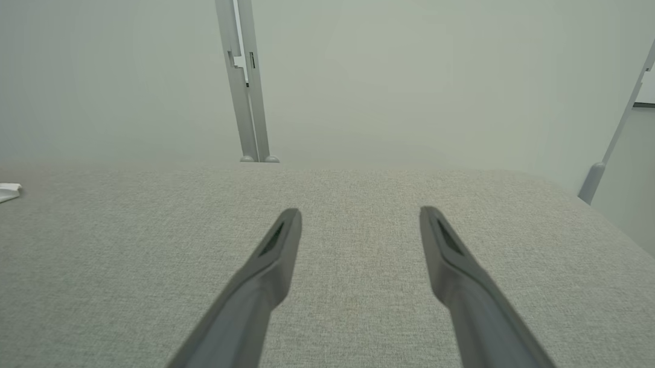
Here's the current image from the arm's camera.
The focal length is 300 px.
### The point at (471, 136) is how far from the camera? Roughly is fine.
The depth is 78 centimetres.

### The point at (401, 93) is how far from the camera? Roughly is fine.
The depth is 74 centimetres.

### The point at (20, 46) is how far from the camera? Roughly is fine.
The depth is 75 centimetres.

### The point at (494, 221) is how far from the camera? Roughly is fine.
The depth is 33 centimetres.

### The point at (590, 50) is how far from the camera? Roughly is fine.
The depth is 66 centimetres.

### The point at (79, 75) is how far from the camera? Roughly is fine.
The depth is 78 centimetres.

